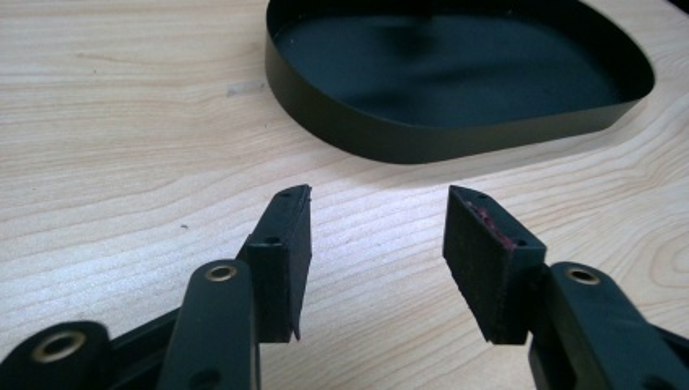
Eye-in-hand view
Estimate the true distance between the spot at pixel <228, 251> and the spot at pixel <561, 270>. Report lengths in centimetres. Digits only. 12.2
Depth to the tray seen at <421, 138>, please. Report lengths in centimetres. Digits only. 17.9
Depth reading at the spot at pixel <561, 270> (centimetres)? Digits only. 6.7
depth from camera for the spot at pixel <491, 275>
Report lengths in centimetres. Digits only. 7.6
Who's closer to the camera, the spot at pixel <585, 192> or the spot at pixel <228, 251>? spot at pixel <228, 251>
How far does the spot at pixel <468, 213> lie from the point of view of this shot (centimetres)? Digits only. 8.7
